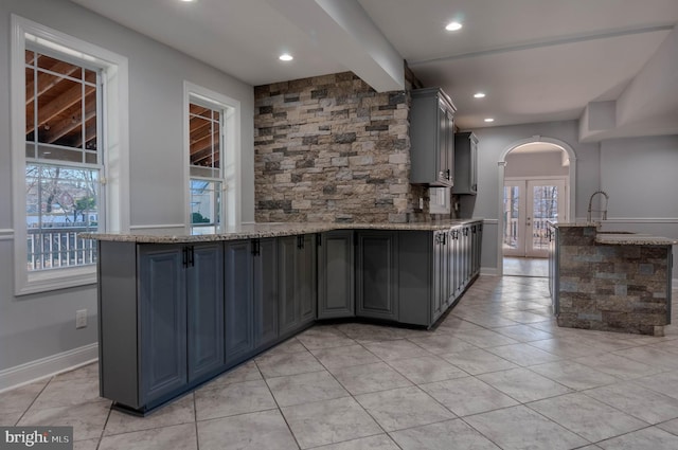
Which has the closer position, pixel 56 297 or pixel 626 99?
pixel 56 297

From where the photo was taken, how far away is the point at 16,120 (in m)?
2.62

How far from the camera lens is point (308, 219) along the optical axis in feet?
15.6

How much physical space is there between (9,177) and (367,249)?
2746 millimetres

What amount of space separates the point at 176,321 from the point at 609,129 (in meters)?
6.07

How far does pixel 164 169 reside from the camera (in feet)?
12.2

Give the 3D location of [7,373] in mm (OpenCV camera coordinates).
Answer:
(-2074, 929, 2576)

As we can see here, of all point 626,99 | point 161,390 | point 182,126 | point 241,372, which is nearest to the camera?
point 161,390

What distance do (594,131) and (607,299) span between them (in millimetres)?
3079

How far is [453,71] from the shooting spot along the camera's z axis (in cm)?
454

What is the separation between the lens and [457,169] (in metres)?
6.74

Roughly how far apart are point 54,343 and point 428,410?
8.32 feet

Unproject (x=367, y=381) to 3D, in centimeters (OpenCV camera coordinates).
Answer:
(18, 101, 264)

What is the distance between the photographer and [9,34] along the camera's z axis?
2.56 metres

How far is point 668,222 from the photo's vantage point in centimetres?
620

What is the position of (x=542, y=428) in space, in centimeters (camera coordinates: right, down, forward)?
(103, 102, 207)

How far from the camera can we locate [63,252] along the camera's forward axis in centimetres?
304

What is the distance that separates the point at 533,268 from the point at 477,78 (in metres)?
4.79

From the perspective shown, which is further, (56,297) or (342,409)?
(56,297)

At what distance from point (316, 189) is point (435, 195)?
2.03 meters

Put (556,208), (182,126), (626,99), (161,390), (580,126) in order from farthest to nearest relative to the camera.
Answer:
(556,208), (580,126), (626,99), (182,126), (161,390)

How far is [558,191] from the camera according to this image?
10055 millimetres

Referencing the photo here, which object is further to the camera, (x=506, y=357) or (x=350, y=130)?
(x=350, y=130)
